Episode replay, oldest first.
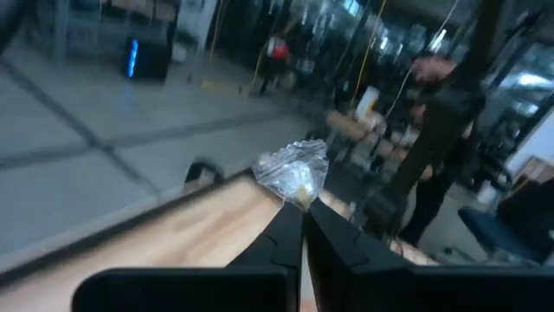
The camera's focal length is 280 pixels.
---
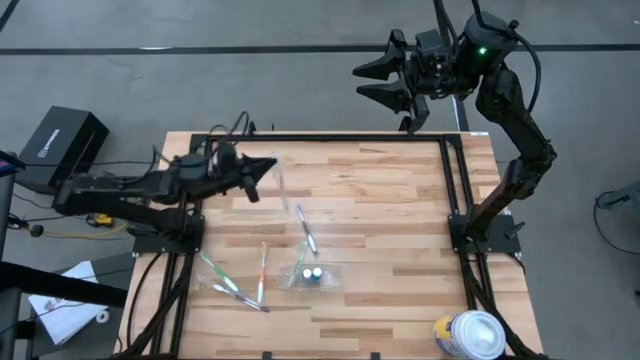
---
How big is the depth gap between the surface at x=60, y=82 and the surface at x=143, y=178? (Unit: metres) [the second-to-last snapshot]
0.69 meters.
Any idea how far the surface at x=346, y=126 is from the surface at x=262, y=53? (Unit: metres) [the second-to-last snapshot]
3.30 meters.
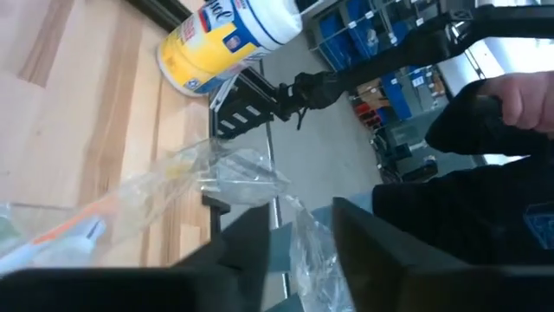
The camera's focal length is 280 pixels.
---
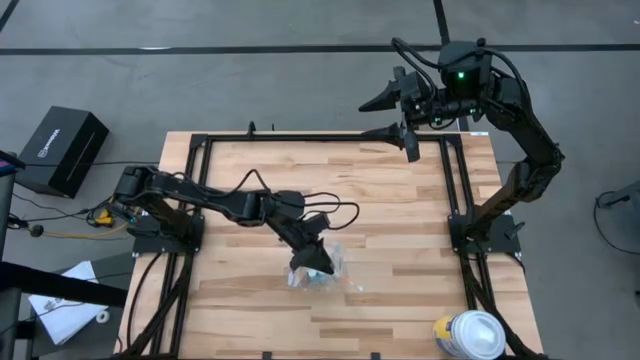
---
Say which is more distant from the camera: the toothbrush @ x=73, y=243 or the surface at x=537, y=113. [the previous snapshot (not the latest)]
The surface at x=537, y=113.
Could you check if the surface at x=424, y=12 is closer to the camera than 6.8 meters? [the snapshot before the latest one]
Yes.
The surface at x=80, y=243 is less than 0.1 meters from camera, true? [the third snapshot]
No.
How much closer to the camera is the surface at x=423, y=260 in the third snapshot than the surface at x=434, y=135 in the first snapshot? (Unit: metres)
0.48 meters.
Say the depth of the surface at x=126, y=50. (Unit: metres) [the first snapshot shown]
3.23 meters.
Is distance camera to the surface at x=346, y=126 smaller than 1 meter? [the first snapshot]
No.
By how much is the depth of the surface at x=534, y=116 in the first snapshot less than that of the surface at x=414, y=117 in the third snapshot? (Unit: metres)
1.67 meters.
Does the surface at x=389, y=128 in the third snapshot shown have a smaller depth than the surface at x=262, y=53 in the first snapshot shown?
No.
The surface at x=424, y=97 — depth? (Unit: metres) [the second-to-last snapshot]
5.41 meters.
